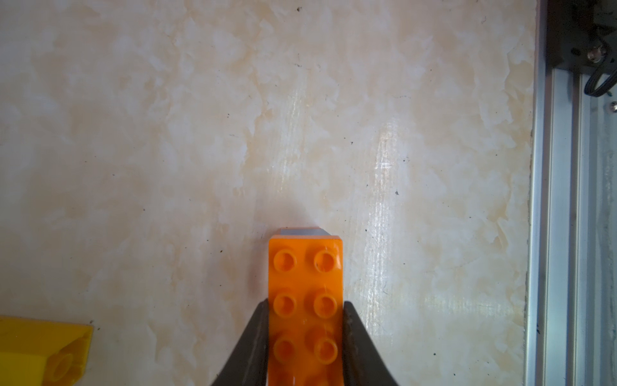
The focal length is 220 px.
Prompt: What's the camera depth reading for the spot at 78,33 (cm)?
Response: approximately 16.4 centimeters

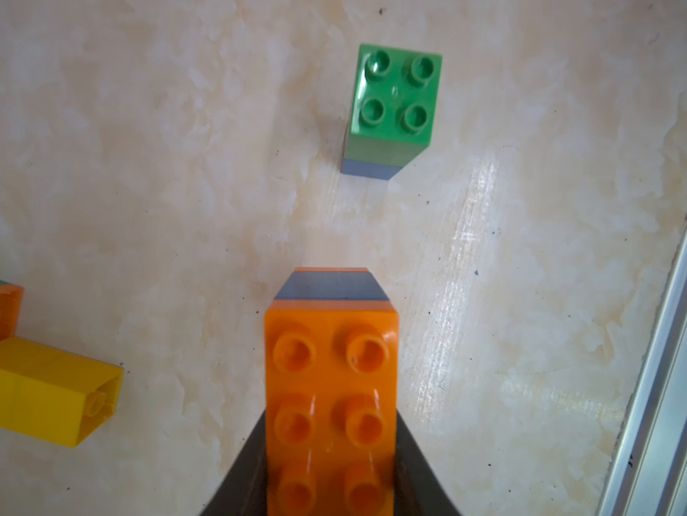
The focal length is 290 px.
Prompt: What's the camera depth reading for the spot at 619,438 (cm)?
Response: approximately 21.2 centimeters

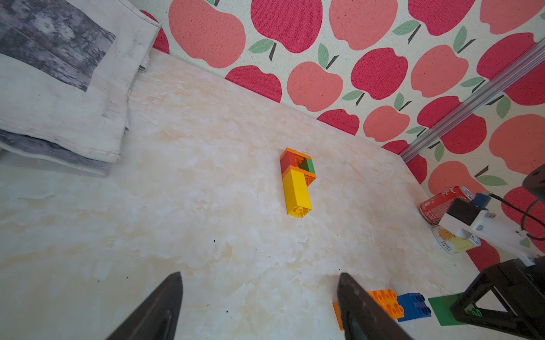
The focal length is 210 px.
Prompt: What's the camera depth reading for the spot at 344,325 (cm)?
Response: approximately 9.1 centimeters

